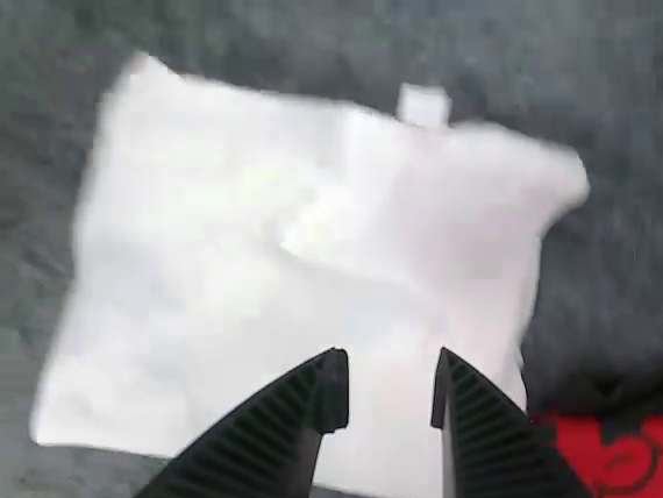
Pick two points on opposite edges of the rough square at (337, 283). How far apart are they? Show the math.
True size ≈ 17.7 cm
Opposite edges: (72, 239), (529, 316)
Size in the image = √((529 − 72)² + (316 − 239)²) = 463 px
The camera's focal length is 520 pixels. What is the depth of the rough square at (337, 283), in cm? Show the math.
Distance = focal length × true size ÷ size in the image = 520 × 17.7 ÷ 463 = 19.9 cm
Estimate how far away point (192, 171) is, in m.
0.19
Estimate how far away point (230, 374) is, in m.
0.21
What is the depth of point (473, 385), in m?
0.12
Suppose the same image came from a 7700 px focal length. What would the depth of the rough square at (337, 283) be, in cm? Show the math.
Distance = focal length × true size ÷ size in the image = 7700 × 17.7 ÷ 463 = 294.4 cm
